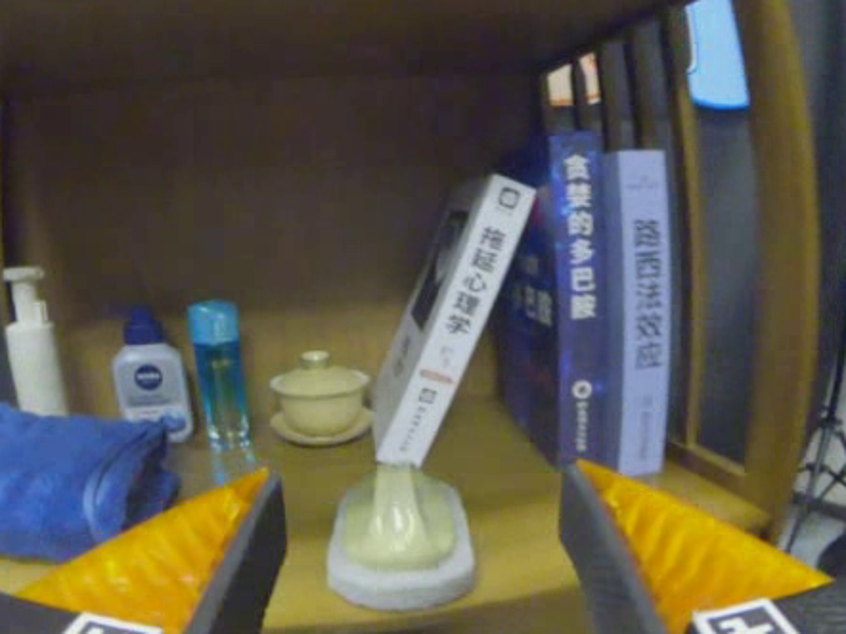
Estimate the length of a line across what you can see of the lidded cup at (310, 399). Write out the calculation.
True span ≈ 7.5 cm
Edges: (270, 399), (366, 399)
Span in pixels = 366 − 270 = 96 px
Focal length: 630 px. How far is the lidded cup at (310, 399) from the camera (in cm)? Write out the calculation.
Distance = focal length × true span ÷ span in pixels = 630 × 7.5 ÷ 96 = 49.2 cm
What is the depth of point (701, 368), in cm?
37.6
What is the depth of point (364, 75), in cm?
57.3
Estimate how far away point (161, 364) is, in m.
0.47
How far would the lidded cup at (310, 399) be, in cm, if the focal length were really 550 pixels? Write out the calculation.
Distance = focal length × true span ÷ span in pixels = 550 × 7.5 ÷ 96 = 43.0 cm
